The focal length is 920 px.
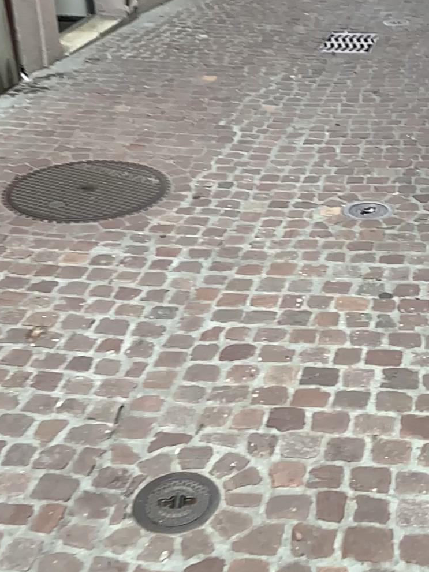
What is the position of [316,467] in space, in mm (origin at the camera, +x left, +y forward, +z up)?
(-255, 2340, -451)

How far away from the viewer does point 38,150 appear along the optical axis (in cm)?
467

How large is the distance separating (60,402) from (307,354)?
740 millimetres

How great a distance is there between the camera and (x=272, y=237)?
3.63 m

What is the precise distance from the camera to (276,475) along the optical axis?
2329 mm

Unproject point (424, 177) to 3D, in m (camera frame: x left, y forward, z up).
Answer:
(-0.95, 4.08, 0.49)

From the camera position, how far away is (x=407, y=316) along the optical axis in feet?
9.75

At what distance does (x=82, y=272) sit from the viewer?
344cm

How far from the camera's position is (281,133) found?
4803mm

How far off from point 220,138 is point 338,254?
1.56m

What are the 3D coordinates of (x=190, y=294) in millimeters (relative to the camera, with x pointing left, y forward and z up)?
(83, 3251, -27)

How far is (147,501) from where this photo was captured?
2300 mm

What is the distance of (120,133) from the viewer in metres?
4.87

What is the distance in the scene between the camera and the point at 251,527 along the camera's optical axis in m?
2.17
